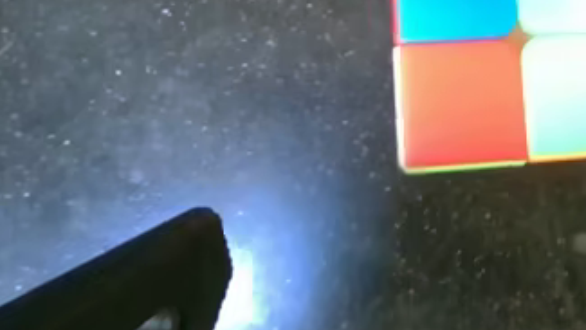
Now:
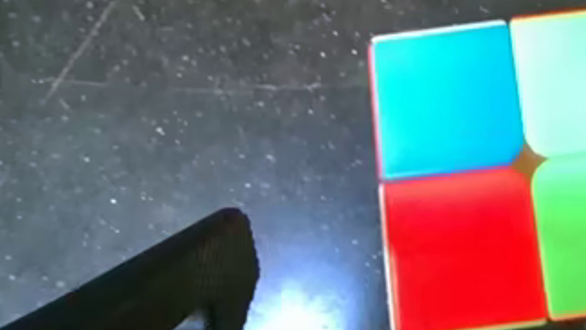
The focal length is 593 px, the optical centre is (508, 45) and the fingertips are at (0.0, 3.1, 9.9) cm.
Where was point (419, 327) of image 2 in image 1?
[425, 160]
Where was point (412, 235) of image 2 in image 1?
[422, 86]
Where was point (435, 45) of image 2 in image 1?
out of view
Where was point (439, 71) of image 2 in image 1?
out of view
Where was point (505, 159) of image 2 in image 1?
[501, 33]
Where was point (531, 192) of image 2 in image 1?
[520, 61]
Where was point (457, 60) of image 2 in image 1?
out of view
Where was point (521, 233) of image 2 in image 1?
[510, 92]
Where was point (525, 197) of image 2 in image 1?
[515, 64]
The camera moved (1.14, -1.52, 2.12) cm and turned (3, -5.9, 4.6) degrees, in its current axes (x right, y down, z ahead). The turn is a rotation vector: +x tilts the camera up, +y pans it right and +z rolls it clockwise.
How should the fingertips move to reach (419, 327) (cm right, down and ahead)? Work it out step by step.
Same point in image 1: (425, 160)
Lens distortion: small
Corrected for the turn = (425, 160) rotated by (-3, 5.9, -4.6) degrees = (497, 195)
Disparity in y = 195 - 327 = -132 px
Pixels from centre = 195 - 45 = 150 px
Depth = (focal length · move down - pixels from centre · move ahead) / disparity = (593 · (-1.52) - 150 · 2.12) / (-132) = (-901.36 - 318) / (-132) = -1219.36 / (-132) = 9.2 cm
Right of the camera = (x - centre x) · depth / focal length = (419 - 508) · 9.2 / 593 = -1.4 cm
Down from the camera = (y - centre y) · depth / focal length = (327 - 45) · 9.2 / 593 = 4.4 cm
Offset = (right, down, depth) - fingertips = (-1.4, 4.4, 9.2) - (0.0, 3.1, 9.9) = (-1.4, 1.3, -0.7) cm
Between the fingers? yes
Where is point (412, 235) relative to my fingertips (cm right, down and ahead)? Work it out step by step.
Same point in image 1: (422, 86)
Lens distortion: small
Corrected for the turn = (422, 86) rotated by (-3, 5.9, -4.6) degrees = (488, 121)
Disparity in y = 121 - 235 = -114 px
Pixels from centre = 121 - 45 = 76 px
Depth = (focal length · move down - pixels from centre · move ahead) / disparity = (593 · (-1.52) - 76 · 2.12) / (-114) = (-901.36 - 161.12) / (-114) = -1062.48 / (-114) = 9.3 cm
Right of the camera = (x - centre x) · depth / focal length = (412 - 508) · 9.3 / 593 = -1.5 cm
Down from the camera = (y - centre y) · depth / focal length = (235 - 45) · 9.3 / 593 = 3.0 cm
Offset = (right, down, depth) - fingertips = (-1.5, 3.0, 9.3) - (0.0, 3.1, 9.9) = (-1.5, -0.1, -0.6) cm
Between the fingers? yes
